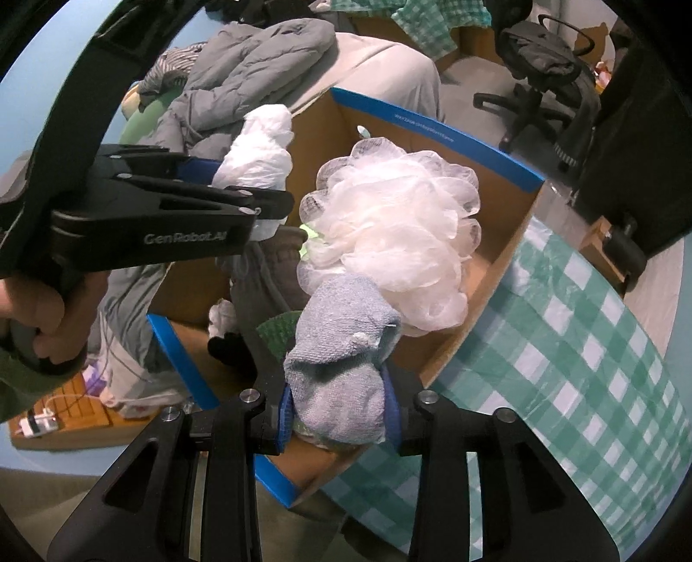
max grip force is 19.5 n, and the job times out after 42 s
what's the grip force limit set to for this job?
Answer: the grip force limit is 19.5 n.
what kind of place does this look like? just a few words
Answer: a cluttered room indoors
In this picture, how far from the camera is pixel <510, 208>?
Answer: approx. 19.1 centimetres
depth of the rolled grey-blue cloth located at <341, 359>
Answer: approx. 9.2 centimetres
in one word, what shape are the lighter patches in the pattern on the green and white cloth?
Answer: square
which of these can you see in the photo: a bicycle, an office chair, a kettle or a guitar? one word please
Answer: chair
